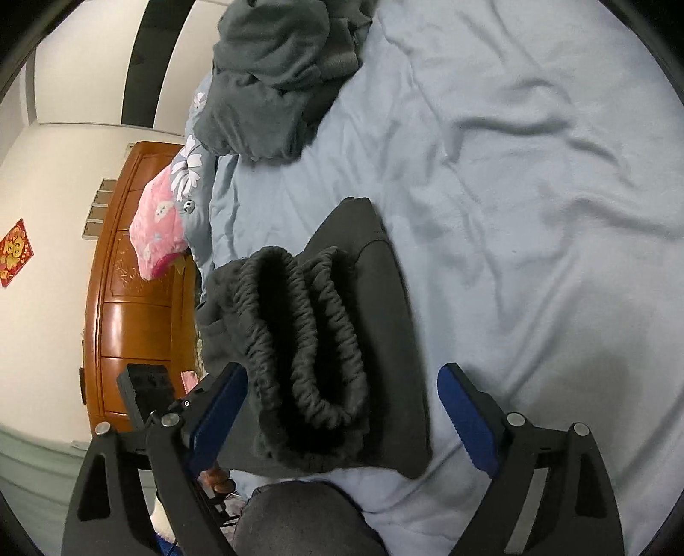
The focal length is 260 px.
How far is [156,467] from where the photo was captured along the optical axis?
0.151 feet

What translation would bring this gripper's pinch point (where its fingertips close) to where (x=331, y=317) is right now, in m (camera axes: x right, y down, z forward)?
(-0.006, -0.024, 0.007)

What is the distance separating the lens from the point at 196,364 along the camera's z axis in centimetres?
104.0

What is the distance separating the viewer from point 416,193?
143mm

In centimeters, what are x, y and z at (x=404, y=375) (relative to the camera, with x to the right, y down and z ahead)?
(3.4, 4.4, 13.5)

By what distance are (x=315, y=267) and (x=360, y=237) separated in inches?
1.41

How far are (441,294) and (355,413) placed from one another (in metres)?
0.076

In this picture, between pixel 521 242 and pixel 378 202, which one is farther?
pixel 378 202

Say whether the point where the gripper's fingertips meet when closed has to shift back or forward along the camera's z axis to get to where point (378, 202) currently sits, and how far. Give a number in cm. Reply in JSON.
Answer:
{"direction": "forward", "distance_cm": 4.0}

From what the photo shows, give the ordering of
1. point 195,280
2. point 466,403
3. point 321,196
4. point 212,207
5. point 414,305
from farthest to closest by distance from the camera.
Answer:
point 195,280, point 212,207, point 321,196, point 414,305, point 466,403

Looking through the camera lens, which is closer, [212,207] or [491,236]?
[491,236]

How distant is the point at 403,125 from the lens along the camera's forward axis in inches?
5.44

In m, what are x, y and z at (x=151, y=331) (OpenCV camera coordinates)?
(-0.885, 0.171, 0.984)

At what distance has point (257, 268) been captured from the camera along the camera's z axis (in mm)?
131

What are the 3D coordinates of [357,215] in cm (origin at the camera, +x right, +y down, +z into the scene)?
(1.1, -5.2, 16.6)

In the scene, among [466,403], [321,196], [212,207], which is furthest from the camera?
[212,207]

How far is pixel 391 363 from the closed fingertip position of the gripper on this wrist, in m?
0.027

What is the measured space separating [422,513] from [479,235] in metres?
0.168

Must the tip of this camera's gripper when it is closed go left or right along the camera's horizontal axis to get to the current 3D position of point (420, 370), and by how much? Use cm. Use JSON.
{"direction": "right", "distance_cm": 4.4}

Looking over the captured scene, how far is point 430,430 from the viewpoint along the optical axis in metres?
0.130

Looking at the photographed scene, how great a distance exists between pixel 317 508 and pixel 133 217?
1476 mm

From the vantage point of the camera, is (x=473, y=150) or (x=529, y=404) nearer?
(x=529, y=404)

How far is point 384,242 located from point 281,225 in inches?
6.52

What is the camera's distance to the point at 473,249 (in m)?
0.119

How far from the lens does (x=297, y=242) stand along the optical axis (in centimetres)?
25.5

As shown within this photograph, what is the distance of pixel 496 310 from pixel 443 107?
11.3 cm

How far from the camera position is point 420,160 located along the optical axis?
0.135m
